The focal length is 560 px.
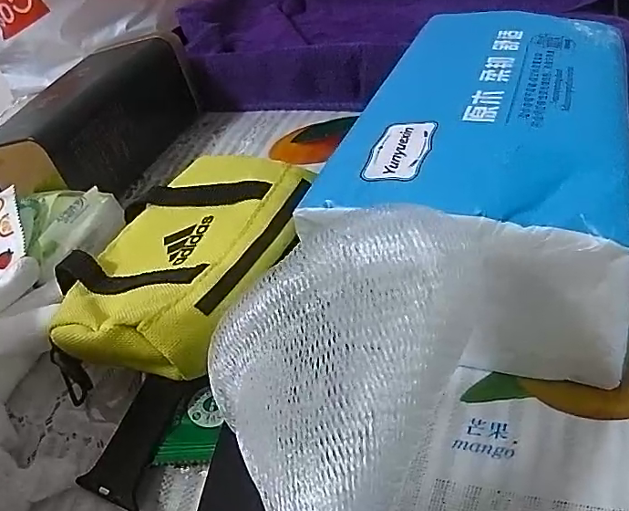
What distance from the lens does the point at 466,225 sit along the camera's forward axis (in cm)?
12.7

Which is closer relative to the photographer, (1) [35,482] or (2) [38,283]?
(1) [35,482]

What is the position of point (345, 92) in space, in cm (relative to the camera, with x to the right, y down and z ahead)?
(1.7, -9.0, 30.1)

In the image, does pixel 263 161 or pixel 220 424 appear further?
pixel 263 161

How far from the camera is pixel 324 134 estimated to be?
292 mm

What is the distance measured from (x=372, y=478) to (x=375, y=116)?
11.7 cm

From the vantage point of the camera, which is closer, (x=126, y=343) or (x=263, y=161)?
(x=126, y=343)

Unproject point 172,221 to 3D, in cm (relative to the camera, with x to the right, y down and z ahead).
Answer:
(-5.3, -1.4, 20.9)

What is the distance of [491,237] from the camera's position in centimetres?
12.6

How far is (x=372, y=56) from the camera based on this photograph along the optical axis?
11.02 inches

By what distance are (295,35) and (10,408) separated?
1.097 feet

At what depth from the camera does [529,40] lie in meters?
0.190

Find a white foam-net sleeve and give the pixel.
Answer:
(338,385)

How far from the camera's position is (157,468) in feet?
0.518

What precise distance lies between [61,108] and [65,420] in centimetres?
16.7

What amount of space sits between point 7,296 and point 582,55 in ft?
0.779

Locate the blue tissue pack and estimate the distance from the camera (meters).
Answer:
[494,148], 0.140 meters

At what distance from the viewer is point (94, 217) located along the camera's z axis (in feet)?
0.774

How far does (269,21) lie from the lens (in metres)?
0.466
